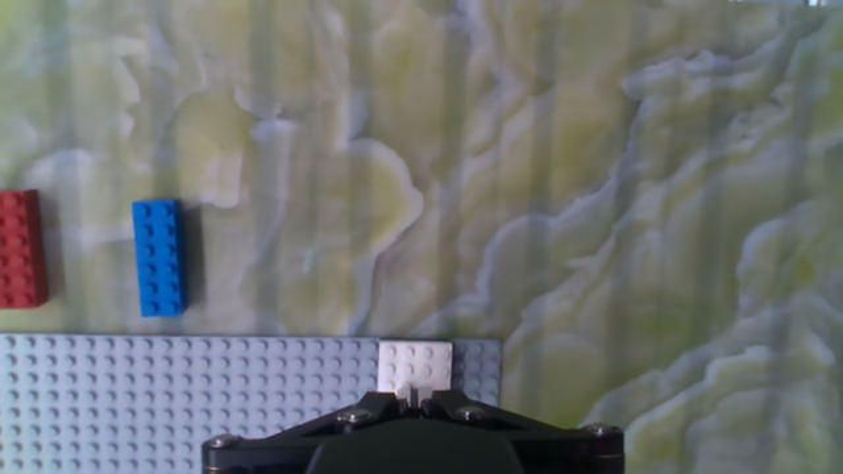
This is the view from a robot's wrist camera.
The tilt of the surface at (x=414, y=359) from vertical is 86°.
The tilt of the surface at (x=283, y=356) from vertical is 87°.
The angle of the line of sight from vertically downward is 10°.
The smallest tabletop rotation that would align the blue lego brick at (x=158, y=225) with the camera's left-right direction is 90°.
